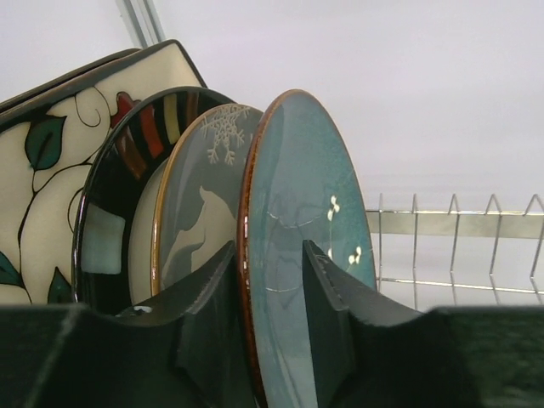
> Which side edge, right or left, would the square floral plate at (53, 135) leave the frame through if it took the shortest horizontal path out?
Left
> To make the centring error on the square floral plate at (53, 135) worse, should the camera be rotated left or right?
Right
